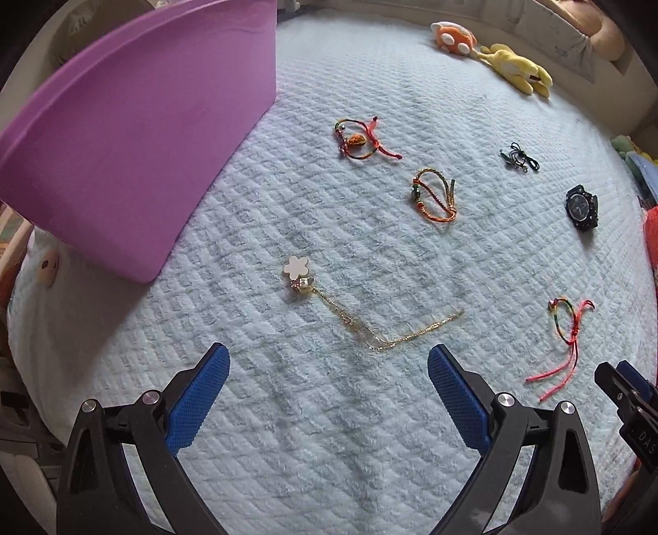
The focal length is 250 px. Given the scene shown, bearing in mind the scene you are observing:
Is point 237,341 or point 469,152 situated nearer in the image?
point 237,341

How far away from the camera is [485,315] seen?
0.178m

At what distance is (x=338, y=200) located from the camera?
0.711ft

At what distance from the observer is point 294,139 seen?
251 millimetres

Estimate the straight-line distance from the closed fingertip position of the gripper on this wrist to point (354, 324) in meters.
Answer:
0.049

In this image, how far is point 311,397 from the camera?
0.513ft

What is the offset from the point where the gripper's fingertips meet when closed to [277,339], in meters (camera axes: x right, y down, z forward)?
(-0.036, 0.010, 0.041)

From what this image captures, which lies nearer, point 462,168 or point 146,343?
point 146,343

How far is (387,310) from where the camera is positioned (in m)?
0.178

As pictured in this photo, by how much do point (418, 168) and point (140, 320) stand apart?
0.998ft

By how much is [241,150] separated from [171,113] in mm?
123

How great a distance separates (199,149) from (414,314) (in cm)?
22.5

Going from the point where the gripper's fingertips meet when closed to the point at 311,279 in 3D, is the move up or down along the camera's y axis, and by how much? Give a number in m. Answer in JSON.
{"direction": "up", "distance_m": 0.032}

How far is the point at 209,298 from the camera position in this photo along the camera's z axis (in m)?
0.182

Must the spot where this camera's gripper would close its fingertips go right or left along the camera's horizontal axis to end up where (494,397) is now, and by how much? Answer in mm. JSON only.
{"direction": "right", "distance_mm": 58}

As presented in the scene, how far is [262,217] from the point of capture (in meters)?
0.210

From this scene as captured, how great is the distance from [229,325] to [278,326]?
38mm

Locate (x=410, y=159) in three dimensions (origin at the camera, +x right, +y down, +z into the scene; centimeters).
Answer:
(8.6, -12.2, 23.6)

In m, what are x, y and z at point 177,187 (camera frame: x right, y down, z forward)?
(-0.127, -0.073, 0.175)

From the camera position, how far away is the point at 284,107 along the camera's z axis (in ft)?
0.914

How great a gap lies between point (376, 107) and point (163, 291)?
0.325 m

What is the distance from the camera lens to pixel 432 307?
0.590 ft

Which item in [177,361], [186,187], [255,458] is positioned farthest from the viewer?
[186,187]

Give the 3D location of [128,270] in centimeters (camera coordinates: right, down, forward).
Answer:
(-16.0, -0.4, 15.4)

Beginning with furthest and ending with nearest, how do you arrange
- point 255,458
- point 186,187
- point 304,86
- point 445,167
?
point 304,86 > point 445,167 > point 186,187 > point 255,458

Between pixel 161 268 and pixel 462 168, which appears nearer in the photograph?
pixel 161 268

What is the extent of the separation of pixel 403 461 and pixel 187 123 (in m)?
0.300
